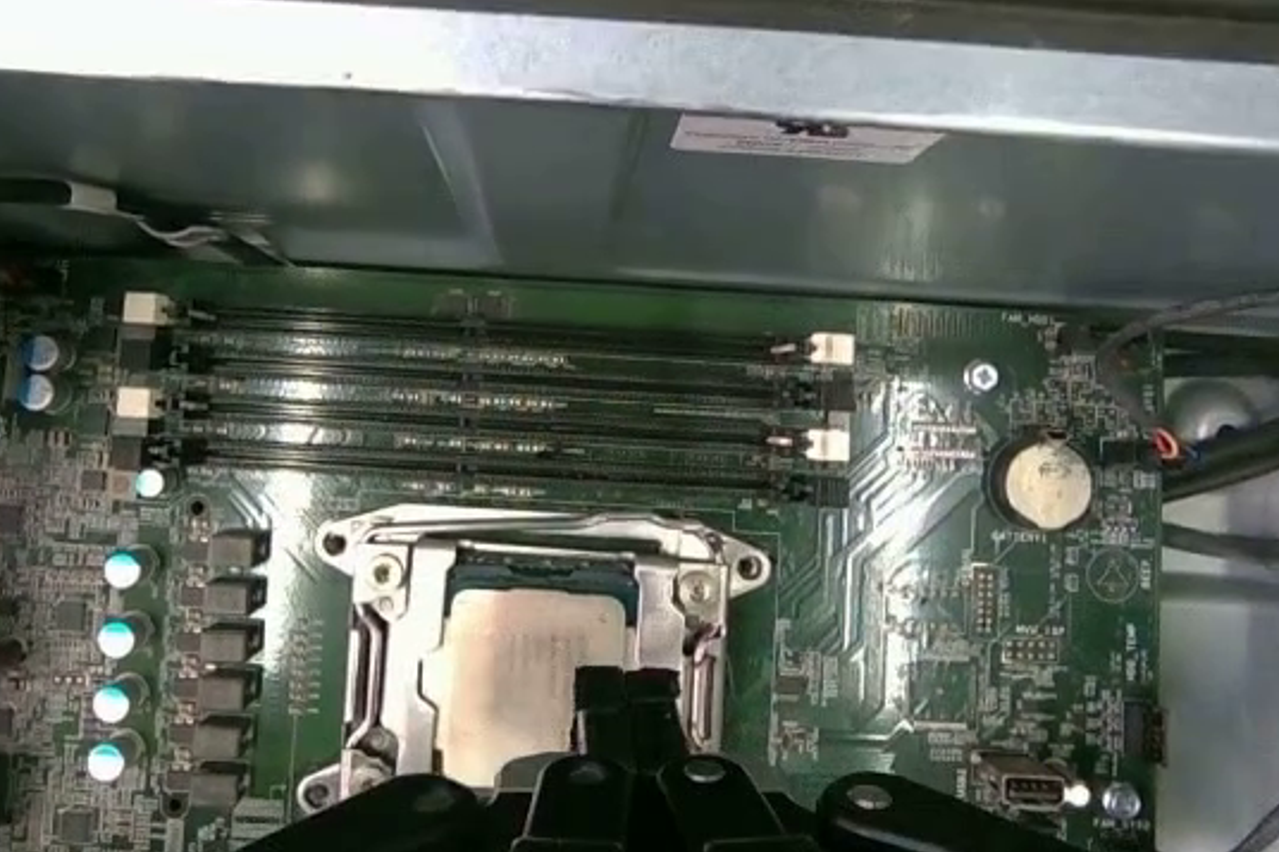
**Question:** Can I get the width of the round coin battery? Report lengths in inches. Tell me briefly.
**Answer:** The real width of the round coin battery is roughly 0.9 inches.

